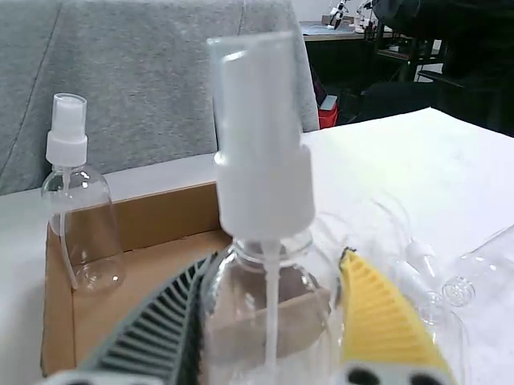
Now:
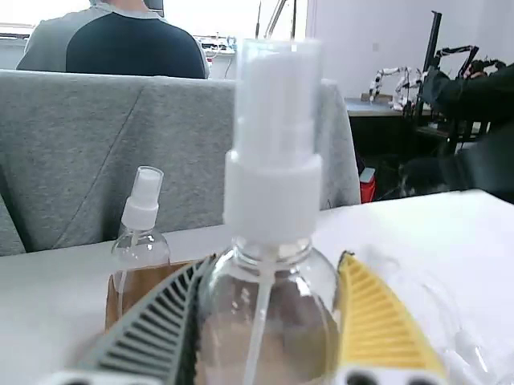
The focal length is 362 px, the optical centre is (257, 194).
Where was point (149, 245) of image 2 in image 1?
[84, 183]
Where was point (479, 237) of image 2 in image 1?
[432, 154]
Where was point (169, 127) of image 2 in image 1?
[100, 52]
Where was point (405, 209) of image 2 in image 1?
[362, 132]
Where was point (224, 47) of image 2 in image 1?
out of view
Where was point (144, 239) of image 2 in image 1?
[77, 176]
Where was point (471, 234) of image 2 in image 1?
[425, 151]
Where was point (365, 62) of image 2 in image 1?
out of view
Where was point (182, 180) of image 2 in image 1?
[124, 114]
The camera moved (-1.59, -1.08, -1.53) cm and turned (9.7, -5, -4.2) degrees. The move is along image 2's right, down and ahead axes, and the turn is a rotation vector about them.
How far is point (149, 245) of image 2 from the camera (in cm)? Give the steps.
Same point in image 1: (84, 183)
Lens distortion: small
With the camera's turn undone = (84, 183) rotated by (-9.7, 5, 4.2) degrees = (119, 233)
Shift in x = 119 - 149 = -30 px
Pixels from centre = 119 - 257 = -138 px
Depth = (focal length * move right - pixels from centre * move ahead) / shift = (362 * (-1.59) - (-138) * (-1.53)) / (-30) = (-575.58 - 211.14) / (-30) = -786.72 / (-30) = 26.2 cm
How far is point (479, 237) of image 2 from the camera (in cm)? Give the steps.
Same point in image 1: (432, 154)
Lens distortion: small
With the camera's turn undone = (432, 154) rotated by (-9.7, 5, 4.2) degrees = (473, 230)
Shift in y = 230 - 237 = -7 px, too small to triangulate
Estimated depth: about 44.5 cm
